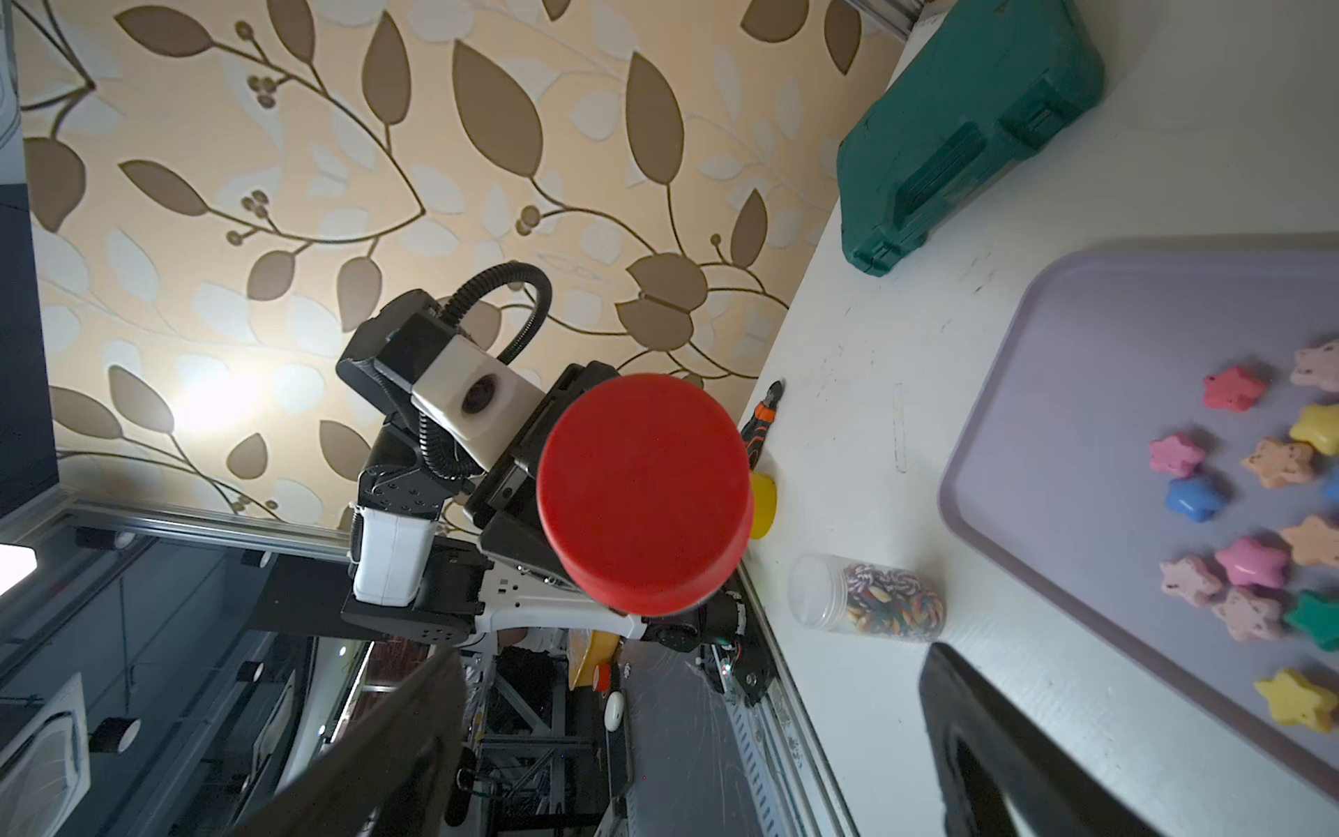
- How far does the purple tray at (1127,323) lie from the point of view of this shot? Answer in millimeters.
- Roughly 311 mm from the viewpoint.
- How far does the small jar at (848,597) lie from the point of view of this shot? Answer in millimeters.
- Roughly 353 mm from the viewpoint.
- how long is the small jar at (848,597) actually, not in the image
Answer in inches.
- 4.9 in, roughly.
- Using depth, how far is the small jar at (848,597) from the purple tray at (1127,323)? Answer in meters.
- It's about 0.255 m.
